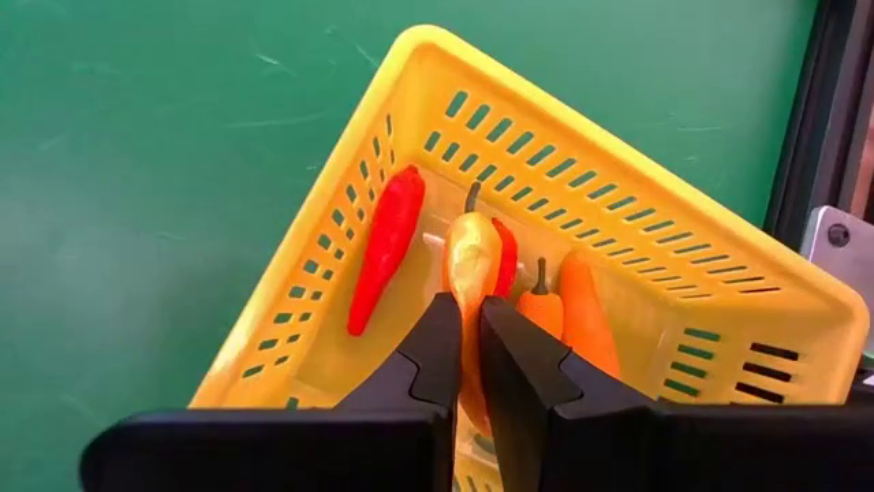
Query: Suppose a haze effect is added that grows stronger toward the top of the picture; which of the carrot at x=587, y=335 or the red chili at x=399, y=205 looks hazier?
Result: the red chili
Query: Rotate this picture by 180°. Which side is the carrot at x=587, y=335 on relative to the red chili at x=399, y=205, right or left?
Result: left
Query: Sweeping the carrot at x=587, y=335 farther from the red chili at x=399, y=205: fingers go on which side of the carrot at x=587, y=335, left or right, in the camera view?
Result: left
